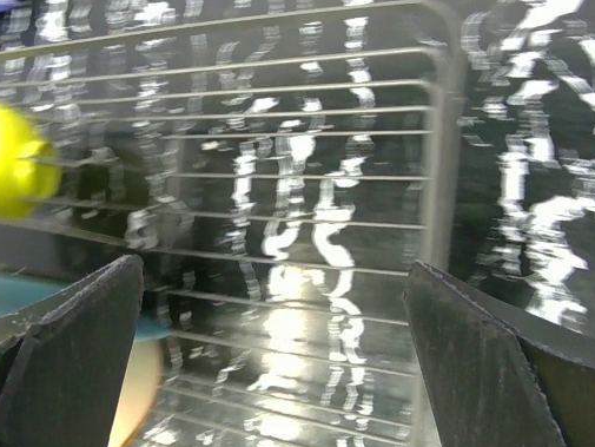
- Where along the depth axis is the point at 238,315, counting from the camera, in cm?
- 35.2 centimeters
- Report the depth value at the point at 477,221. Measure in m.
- 0.301 meters
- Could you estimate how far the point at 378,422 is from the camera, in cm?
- 31.0 centimeters
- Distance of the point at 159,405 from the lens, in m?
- 0.368 meters
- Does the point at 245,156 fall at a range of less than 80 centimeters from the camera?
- yes
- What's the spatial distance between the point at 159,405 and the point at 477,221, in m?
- 0.278 meters
